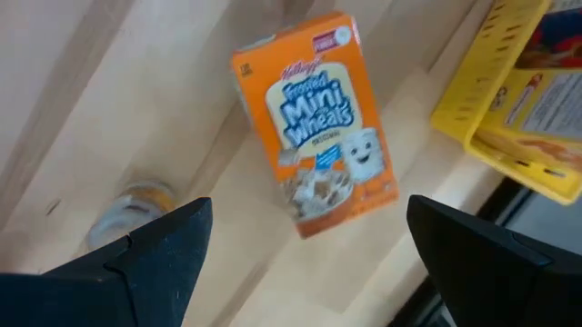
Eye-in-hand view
Which side should I shove the yellow basket located at (514, 17) from, right or left, so it slides out of the frame across the more distant side edge?
Options: left | right
Answer: right
To get the yellow basket located at (514, 17) more centred, should the arm rotate the camera a bit left?
Options: yes | no
Answer: no
